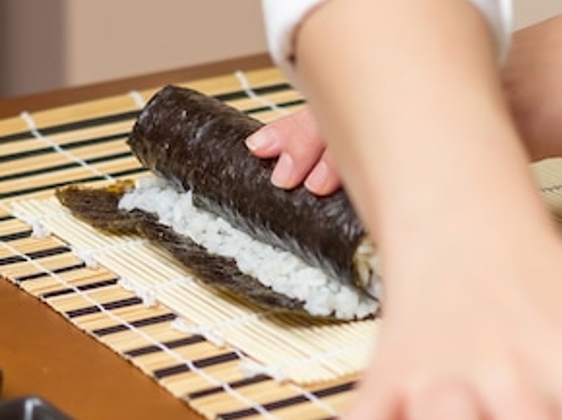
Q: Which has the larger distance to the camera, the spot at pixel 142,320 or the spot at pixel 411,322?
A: The spot at pixel 142,320
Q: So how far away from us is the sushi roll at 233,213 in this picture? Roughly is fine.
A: 1.6 m
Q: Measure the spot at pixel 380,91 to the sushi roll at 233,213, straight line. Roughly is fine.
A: 0.3 m
